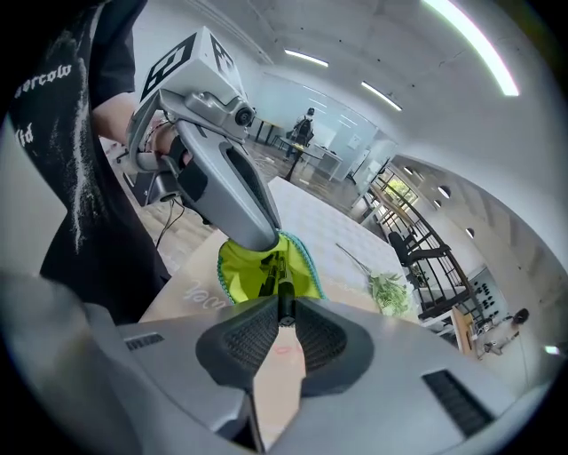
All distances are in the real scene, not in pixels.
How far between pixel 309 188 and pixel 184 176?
315.8 cm

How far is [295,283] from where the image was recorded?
0.121 metres

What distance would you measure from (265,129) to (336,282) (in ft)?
16.707

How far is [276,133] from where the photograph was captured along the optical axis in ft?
12.920

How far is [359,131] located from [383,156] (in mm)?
1338

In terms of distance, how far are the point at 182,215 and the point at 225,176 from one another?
142.4cm

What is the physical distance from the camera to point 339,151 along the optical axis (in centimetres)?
411.9

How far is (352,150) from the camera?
4.033 m

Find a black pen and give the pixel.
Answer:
(284, 286)

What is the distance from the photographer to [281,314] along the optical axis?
0.262 feet

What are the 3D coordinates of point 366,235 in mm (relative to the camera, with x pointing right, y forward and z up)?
(402, 615, -25)

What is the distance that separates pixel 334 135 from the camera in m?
3.809

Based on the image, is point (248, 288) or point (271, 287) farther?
point (248, 288)

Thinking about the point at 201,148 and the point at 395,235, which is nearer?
the point at 201,148

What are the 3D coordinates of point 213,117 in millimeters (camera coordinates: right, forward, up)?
(-71, 98, 110)

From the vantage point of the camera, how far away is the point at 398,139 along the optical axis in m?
3.291

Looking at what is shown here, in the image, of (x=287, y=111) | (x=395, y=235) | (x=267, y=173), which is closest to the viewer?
(x=395, y=235)

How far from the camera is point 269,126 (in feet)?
12.517
